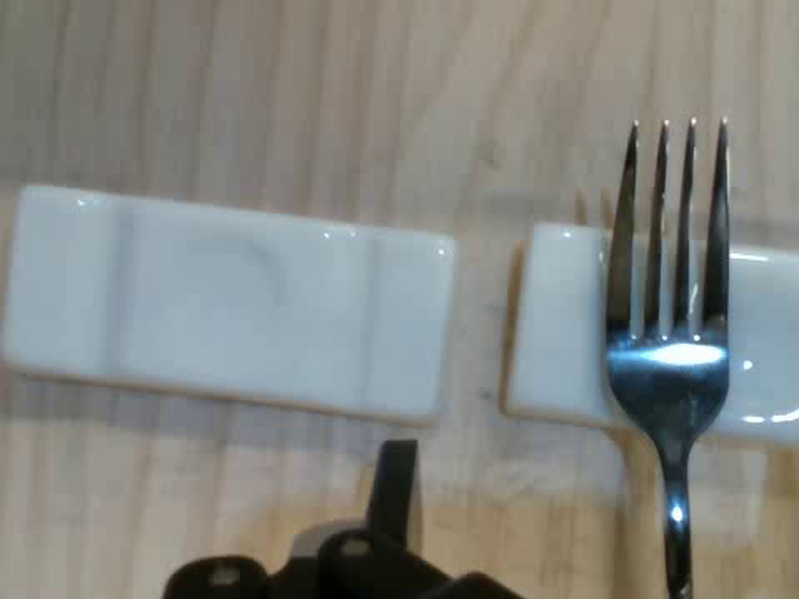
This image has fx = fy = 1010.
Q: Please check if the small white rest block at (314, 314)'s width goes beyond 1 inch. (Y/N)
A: Y
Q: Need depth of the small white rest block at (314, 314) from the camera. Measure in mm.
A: 230 millimeters
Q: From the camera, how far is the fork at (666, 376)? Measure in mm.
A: 216 millimeters
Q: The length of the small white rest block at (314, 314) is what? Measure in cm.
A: 10.2 centimeters
